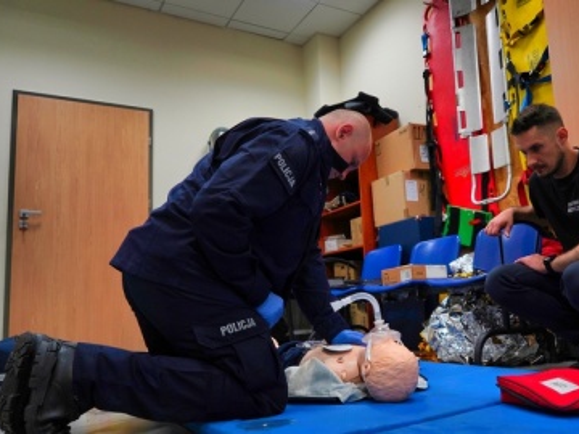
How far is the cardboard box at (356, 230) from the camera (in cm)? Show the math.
Edge pixels: (355, 217), (357, 245)
Physical size: about 24.0 cm
Size in pixels = sqrt((357 - 355)^2 + (245 - 217)^2) = 28 px
Focal length: about 530 px
Depth = focal length * physical size / size in pixels = 530 * 24.0 / 28 = 454.3 cm
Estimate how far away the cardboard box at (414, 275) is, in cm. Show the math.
Edge pixels: (381, 277), (447, 268)
Physical size: about 38.2 cm
Size in pixels = sqrt((447 - 381)^2 + (277 - 268)^2) = 67 px
Depth = focal length * physical size / size in pixels = 530 * 38.2 / 67 = 302.2 cm
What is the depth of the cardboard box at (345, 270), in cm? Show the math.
Edge pixels: (332, 268), (359, 275)
Physical size: about 25.0 cm
Size in pixels = sqrt((359 - 332)^2 + (275 - 268)^2) = 28 px
Depth = focal length * physical size / size in pixels = 530 * 25.0 / 28 = 473.2 cm
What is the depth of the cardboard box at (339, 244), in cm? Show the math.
Edge pixels: (323, 246), (351, 240)
Physical size: about 26.1 cm
Size in pixels = sqrt((351 - 323)^2 + (246 - 240)^2) = 29 px
Depth = focal length * physical size / size in pixels = 530 * 26.1 / 29 = 477.0 cm
